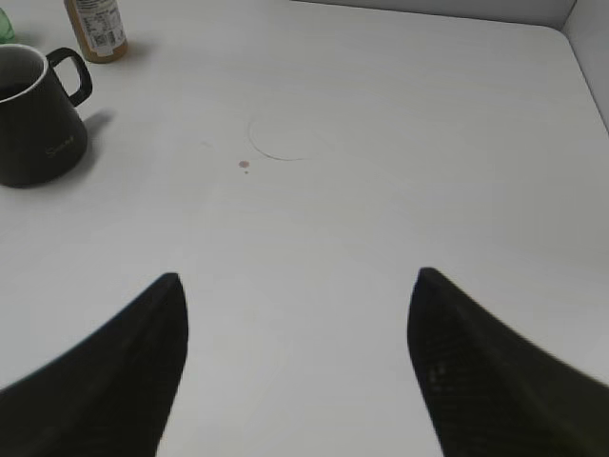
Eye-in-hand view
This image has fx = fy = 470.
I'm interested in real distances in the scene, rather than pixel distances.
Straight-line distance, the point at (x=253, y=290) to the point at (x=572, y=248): 266 mm.
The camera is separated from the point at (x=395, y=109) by 496 mm.
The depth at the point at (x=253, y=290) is 354 mm.
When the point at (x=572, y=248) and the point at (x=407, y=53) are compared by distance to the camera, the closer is the point at (x=572, y=248).
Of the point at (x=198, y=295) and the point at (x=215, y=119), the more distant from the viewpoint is the point at (x=215, y=119).
